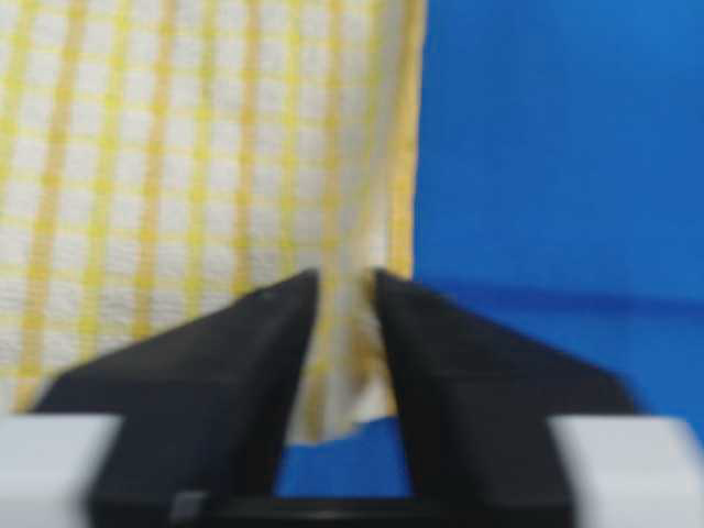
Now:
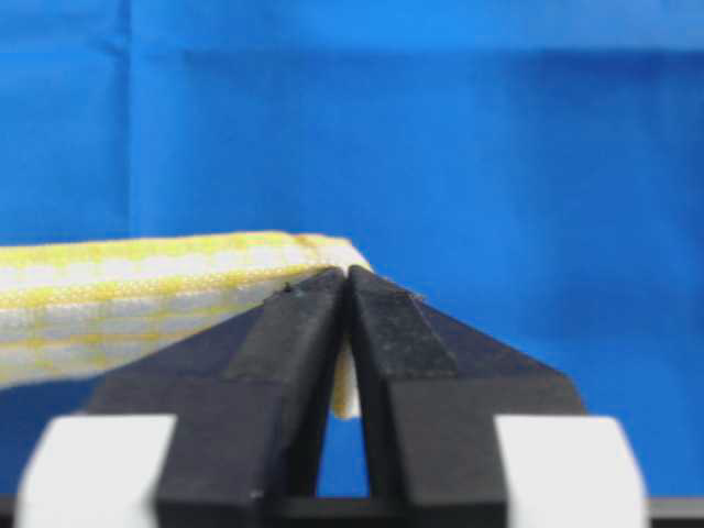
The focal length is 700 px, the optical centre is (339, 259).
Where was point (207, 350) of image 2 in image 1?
on the gripper
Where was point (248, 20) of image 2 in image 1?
out of view
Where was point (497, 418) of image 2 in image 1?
on the gripper
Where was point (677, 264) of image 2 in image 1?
out of view
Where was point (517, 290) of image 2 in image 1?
out of view
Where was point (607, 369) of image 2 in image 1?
out of view
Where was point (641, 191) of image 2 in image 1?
out of view
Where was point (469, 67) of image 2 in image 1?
out of view
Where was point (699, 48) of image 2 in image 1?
out of view
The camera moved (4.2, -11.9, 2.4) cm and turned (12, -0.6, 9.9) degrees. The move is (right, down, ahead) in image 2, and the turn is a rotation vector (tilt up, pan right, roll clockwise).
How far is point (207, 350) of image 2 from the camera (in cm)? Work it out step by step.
In image 1: it moves with the camera, so can't triangulate
Estimated depth ~ 9.0 cm
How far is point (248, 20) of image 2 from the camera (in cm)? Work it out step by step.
In image 1: out of view, so can't triangulate
Estimated depth ~ 31.5 cm
